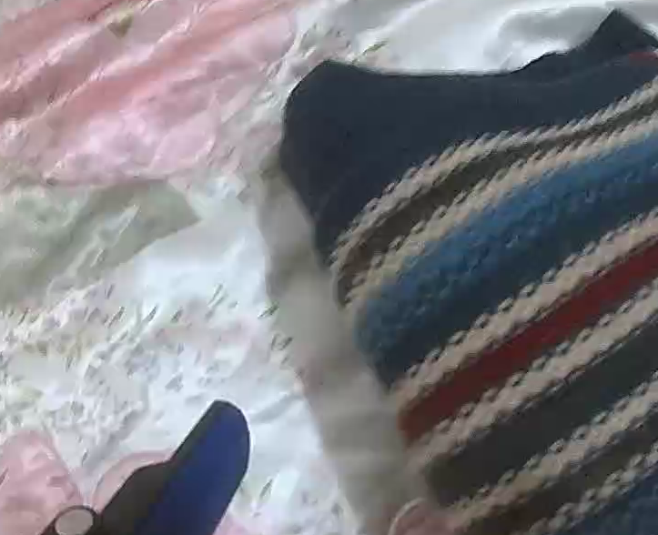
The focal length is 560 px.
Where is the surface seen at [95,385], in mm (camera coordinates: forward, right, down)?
(225, -103, 49)

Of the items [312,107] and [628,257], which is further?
[312,107]

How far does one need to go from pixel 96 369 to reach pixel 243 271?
0.08 meters

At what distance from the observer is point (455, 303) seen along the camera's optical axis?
17.7 cm

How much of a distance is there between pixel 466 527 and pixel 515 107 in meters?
0.15

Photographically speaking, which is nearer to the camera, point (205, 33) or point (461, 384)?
point (461, 384)

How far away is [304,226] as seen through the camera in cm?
24.9

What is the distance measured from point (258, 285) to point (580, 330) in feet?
0.43

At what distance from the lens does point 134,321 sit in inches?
9.23

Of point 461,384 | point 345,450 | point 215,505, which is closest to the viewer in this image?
point 215,505

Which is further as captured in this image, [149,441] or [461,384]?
[149,441]

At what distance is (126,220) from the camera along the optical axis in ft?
0.82

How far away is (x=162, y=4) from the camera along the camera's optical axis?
0.29 metres

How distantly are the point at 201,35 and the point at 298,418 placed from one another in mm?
199

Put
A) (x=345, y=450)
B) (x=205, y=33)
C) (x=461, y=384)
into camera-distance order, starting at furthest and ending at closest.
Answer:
(x=205, y=33)
(x=345, y=450)
(x=461, y=384)

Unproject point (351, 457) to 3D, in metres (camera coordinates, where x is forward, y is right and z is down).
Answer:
(0.215, 0.007, 0.075)

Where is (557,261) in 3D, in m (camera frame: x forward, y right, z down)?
(0.174, 0.075, -0.002)

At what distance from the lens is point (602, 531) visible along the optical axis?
14.7cm

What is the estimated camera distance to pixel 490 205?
0.18m

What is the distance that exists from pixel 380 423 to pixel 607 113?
0.16 metres

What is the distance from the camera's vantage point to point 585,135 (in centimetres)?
19.2

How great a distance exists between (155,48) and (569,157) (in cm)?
21.8

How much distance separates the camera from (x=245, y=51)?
271mm
